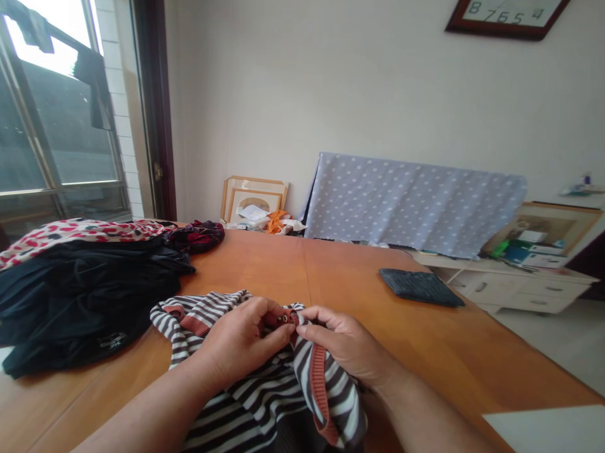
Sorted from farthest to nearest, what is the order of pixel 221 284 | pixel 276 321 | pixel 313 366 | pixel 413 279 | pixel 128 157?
1. pixel 128 157
2. pixel 413 279
3. pixel 221 284
4. pixel 276 321
5. pixel 313 366

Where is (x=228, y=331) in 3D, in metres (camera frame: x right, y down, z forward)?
(-0.090, 0.168, 0.226)

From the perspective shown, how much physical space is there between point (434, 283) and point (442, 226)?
1.152 m

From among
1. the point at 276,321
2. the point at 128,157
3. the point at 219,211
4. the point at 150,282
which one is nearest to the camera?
the point at 276,321

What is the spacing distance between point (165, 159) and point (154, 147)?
0.337 ft

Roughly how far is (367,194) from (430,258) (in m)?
0.853

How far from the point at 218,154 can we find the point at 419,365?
63.65 inches

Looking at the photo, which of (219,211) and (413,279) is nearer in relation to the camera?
(413,279)

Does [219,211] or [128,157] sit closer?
[128,157]

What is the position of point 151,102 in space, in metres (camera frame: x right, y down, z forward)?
(-0.794, -0.859, 0.988)

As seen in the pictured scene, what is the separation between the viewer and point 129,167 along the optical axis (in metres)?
1.194

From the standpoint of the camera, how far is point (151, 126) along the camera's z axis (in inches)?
41.14

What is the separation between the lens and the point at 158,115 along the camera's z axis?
104.5 centimetres

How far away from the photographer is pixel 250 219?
1.451m

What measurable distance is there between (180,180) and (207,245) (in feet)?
3.652

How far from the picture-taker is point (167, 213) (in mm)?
1369

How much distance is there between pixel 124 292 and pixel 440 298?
0.705 metres

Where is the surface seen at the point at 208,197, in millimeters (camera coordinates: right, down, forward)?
(-745, -293, 1498)

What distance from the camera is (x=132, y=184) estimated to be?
1.246m

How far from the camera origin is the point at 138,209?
1293 mm

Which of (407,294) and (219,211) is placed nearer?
(407,294)

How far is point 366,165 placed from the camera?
1.313m

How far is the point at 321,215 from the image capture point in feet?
4.674
